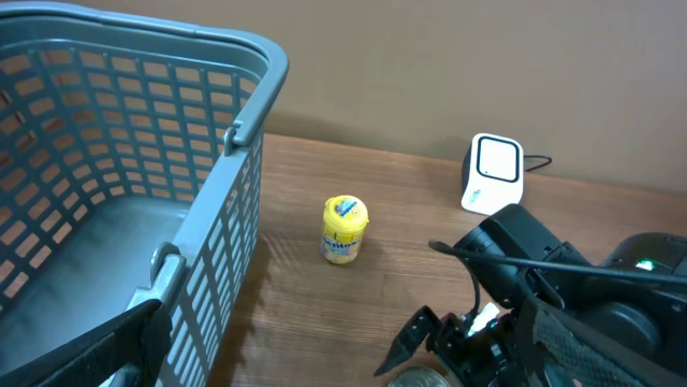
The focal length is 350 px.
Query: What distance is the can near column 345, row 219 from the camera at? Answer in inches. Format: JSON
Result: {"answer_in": 17.1}
